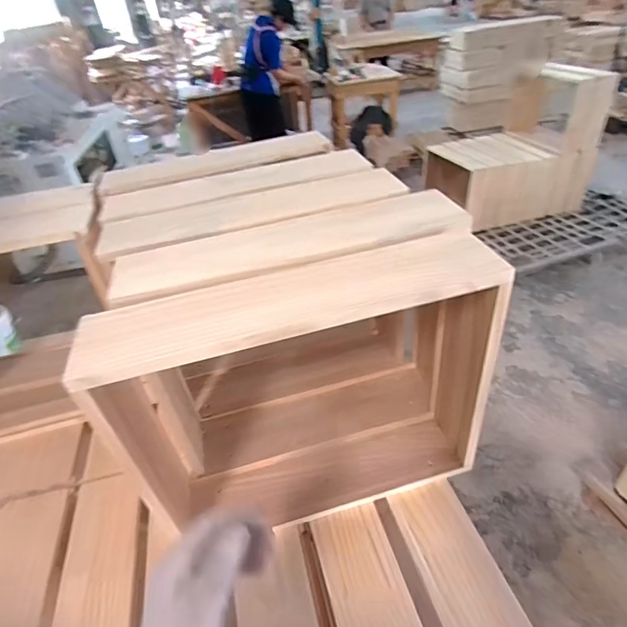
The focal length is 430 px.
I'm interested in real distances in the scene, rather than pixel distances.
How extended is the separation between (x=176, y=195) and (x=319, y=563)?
0.564m

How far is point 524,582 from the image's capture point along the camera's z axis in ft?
4.180

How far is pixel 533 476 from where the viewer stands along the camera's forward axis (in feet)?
4.947

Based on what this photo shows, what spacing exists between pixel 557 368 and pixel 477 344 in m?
1.557

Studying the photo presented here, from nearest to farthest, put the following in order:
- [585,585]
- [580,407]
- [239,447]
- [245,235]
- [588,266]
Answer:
[245,235], [239,447], [585,585], [580,407], [588,266]

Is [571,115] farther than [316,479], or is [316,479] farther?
[571,115]

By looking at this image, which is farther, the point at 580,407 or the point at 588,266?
the point at 588,266

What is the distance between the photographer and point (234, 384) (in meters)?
0.810

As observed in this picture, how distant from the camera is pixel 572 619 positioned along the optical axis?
3.841ft

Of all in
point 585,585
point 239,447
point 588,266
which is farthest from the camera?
point 588,266

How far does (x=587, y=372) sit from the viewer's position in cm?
173.9

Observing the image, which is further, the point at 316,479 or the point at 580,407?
the point at 580,407

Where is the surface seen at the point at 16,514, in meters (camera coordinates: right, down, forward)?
(-0.456, 0.308, 0.654)

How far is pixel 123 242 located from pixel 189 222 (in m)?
0.101

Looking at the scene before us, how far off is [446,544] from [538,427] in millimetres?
1307

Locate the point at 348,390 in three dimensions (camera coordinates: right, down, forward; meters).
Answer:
(0.063, 0.141, 0.775)

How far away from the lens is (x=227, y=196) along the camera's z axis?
664 mm

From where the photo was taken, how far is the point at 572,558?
4.241ft

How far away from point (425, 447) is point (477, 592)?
0.649 ft

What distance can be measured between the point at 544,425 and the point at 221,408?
144.1 cm

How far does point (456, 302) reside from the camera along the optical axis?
0.538 metres

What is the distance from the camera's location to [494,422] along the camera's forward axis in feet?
5.436

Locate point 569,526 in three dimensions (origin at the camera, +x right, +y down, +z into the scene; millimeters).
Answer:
(820, 681, 1361)
